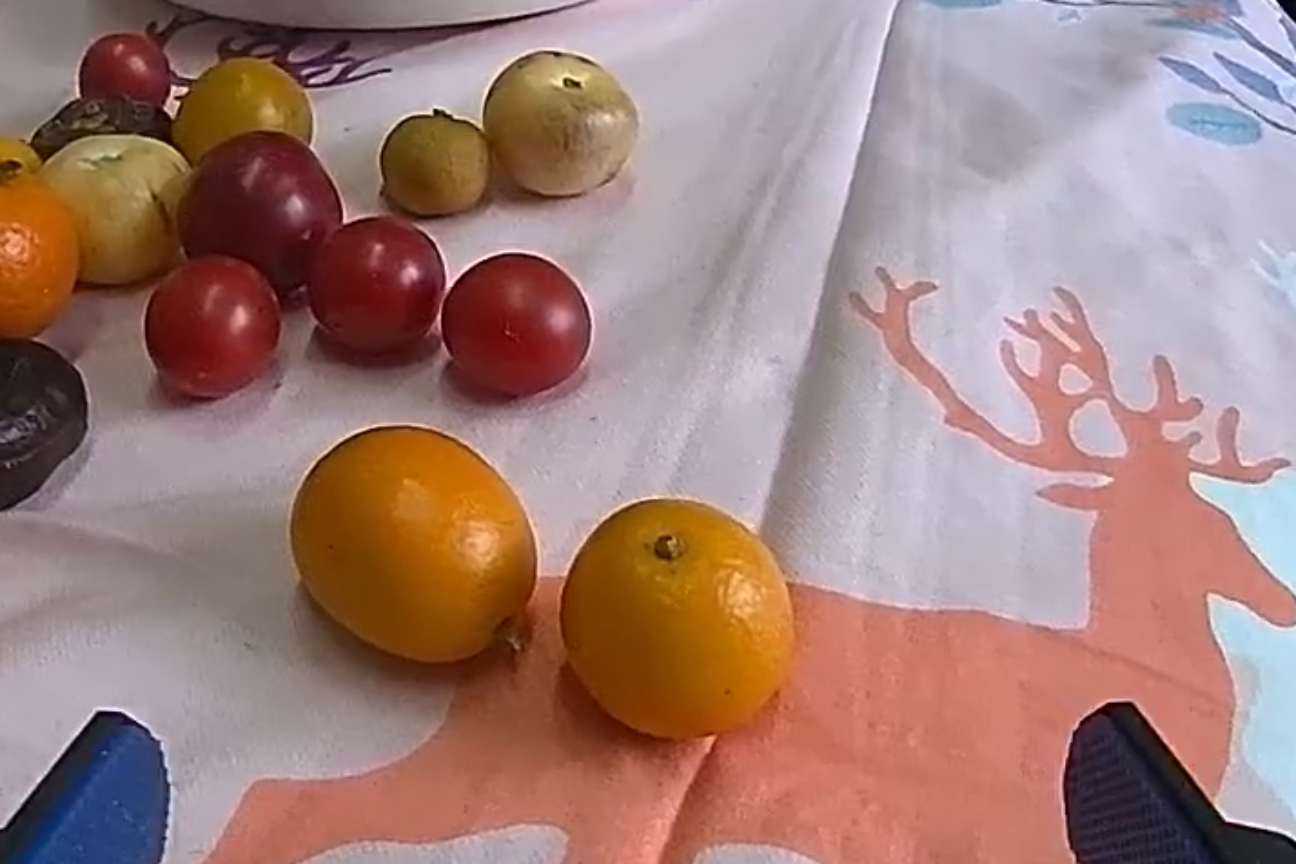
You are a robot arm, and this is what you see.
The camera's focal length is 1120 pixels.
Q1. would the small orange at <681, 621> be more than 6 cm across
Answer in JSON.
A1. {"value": false}

